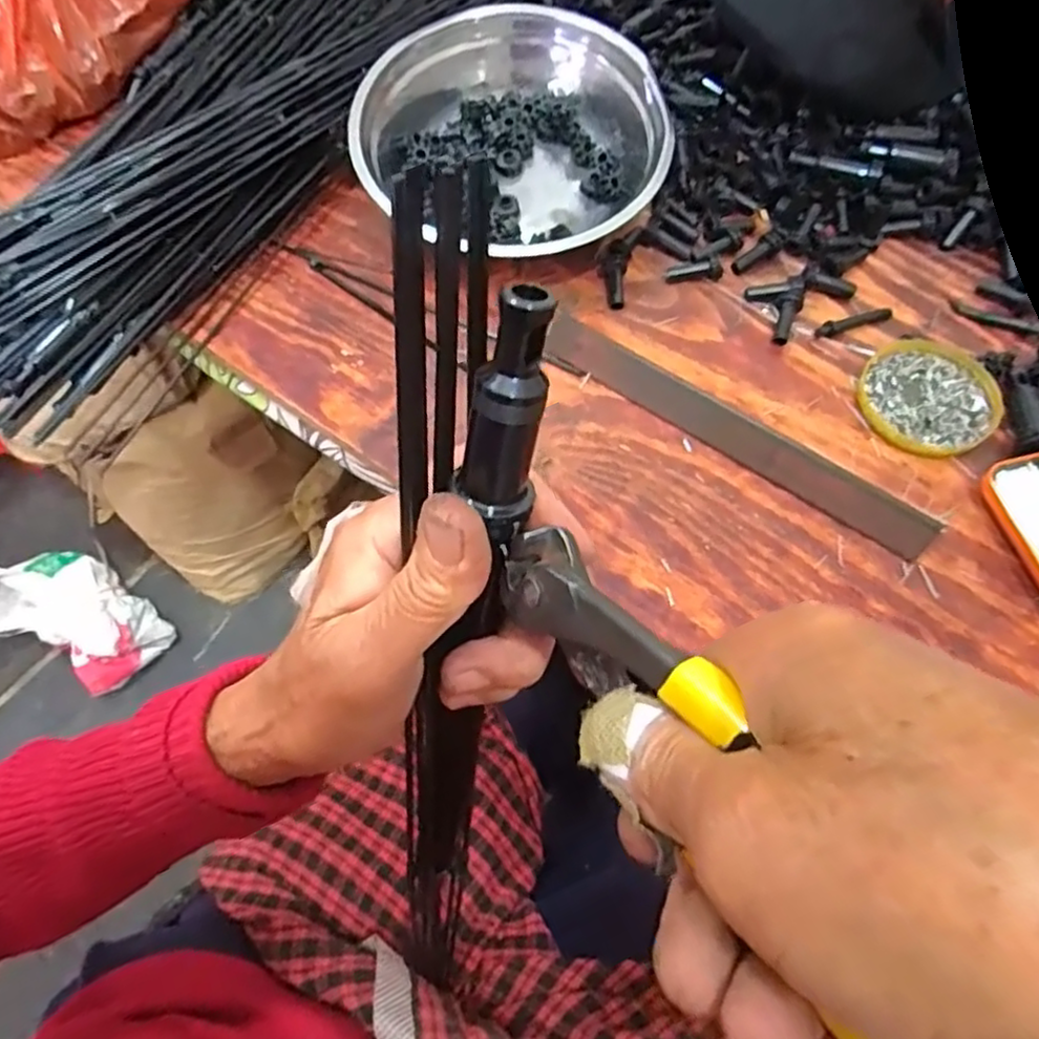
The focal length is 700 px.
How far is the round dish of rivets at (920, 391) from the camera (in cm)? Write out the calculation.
Endpoints: (856, 397), (1003, 398)
Actual span ≈ 9.5 cm
Apparent span = √((1003 − 856)² + (398 − 397)²) = 147 px
Depth = focal length × actual span / apparent span = 700 × 9.5 / 147 = 45.2 cm
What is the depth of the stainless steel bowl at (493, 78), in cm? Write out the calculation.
Endpoints: (348, 132), (675, 132)
Actual span ≈ 24.0 cm
Apparent span = 675 − 348 = 327 px
Depth = focal length × actual span / apparent span = 700 × 24.0 / 327 = 51.4 cm
